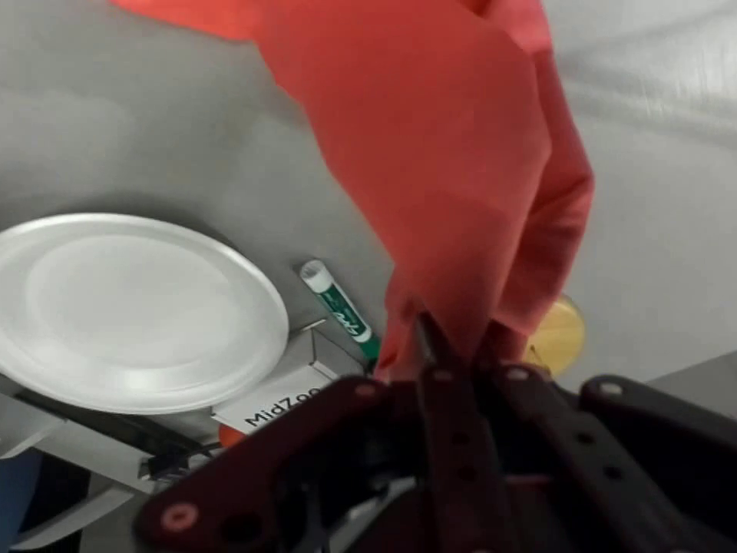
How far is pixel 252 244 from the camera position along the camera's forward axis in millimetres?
387

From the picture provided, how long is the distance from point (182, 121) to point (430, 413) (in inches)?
10.43

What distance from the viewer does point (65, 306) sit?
1.309 ft

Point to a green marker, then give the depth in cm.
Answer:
(339, 301), 41.9 cm

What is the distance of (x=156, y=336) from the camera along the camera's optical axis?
43.6 cm

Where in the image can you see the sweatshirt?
(416, 138)

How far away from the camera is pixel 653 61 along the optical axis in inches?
12.89

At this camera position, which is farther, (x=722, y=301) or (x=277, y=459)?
(x=722, y=301)

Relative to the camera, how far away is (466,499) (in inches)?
3.24

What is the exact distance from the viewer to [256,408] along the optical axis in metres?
0.502

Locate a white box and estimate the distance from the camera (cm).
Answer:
[276, 396], 48.8 cm

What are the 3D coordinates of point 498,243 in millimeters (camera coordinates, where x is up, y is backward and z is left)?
(9, -145, -33)

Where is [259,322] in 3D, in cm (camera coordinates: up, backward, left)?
(-3.5, -42.7, 8.4)

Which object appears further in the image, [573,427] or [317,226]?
[317,226]

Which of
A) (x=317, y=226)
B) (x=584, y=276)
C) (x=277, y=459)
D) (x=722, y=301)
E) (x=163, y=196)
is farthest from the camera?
(x=722, y=301)

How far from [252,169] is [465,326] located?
233 mm

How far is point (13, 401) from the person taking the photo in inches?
18.05

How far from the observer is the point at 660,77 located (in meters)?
0.335

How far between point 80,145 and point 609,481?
32.4 cm

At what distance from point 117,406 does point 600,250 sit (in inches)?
16.16
